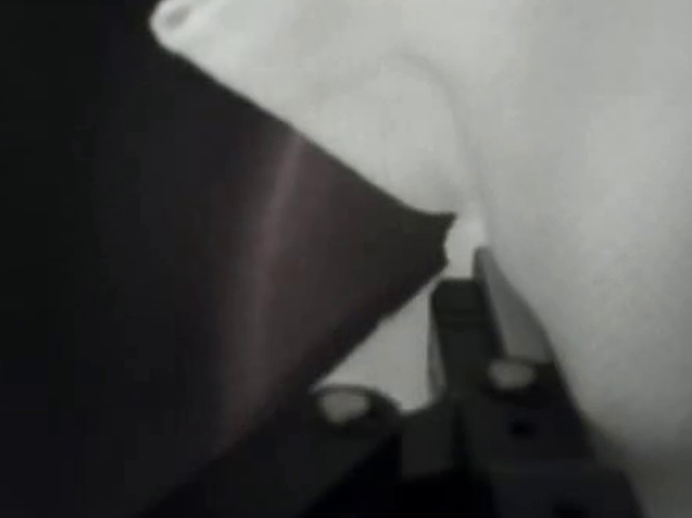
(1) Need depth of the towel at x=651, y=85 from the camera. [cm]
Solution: 12.6
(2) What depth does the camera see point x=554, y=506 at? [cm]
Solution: 9.8
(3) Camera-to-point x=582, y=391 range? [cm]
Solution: 13.0
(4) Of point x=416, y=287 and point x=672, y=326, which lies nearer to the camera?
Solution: point x=672, y=326
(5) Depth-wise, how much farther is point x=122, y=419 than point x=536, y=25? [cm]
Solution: 4.9
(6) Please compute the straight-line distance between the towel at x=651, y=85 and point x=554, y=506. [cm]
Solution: 5.2
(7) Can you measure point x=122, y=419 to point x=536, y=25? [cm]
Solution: 9.1
